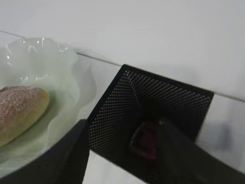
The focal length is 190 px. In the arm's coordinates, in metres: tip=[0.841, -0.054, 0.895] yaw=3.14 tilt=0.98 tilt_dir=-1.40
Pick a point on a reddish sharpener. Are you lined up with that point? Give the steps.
Reddish sharpener: pixel (145, 141)
Spot straight below the gripper: (142, 152)
Error right in the image ≈ 0.004 m
Error up in the image ≈ 0.011 m
Image right, in the arm's axes = (cos(yaw), sin(yaw)) = (cos(3.14), sin(3.14)) = (-1.000, 0.002)
Image up, in the arm's axes = (-sin(yaw), cos(yaw)) = (-0.002, -1.000)
Move = error right * image right + error up * image up = 0.004 * (-1.000, 0.002) + 0.011 * (-0.002, -1.000) = (-0.004, -0.011) m
Goal = tip + move = (0.841, -0.054) + (-0.004, -0.011) = (0.837, -0.065) m
Distance to move = sqrt((-0.004)^2 + (-0.011)^2) = 0.012 m
Lined up (within 0.02 m)? 0.012 < 0.02, so yes
